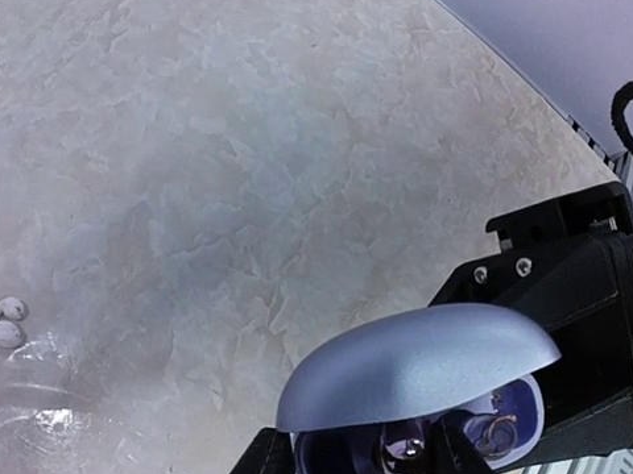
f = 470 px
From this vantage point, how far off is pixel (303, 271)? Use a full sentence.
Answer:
Pixel (303, 271) appears at a camera distance of 293mm.
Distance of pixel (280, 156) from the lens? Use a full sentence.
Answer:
The distance from the camera to pixel (280, 156) comes out to 318mm.
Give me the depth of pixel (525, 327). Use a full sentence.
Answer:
Measured from the camera, pixel (525, 327) is 89mm away.
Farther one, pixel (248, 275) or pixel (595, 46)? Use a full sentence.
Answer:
Checking pixel (248, 275) against pixel (595, 46), the farther from the camera turns out to be pixel (595, 46).
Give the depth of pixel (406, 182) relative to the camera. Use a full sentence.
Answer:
The z-distance from the camera to pixel (406, 182) is 346mm.
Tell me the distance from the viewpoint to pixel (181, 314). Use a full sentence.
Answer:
Along the camera's viewing axis, pixel (181, 314) is 258mm out.
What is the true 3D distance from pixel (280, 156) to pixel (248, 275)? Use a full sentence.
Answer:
Pixel (248, 275) lies at a distance from pixel (280, 156) of about 89mm.
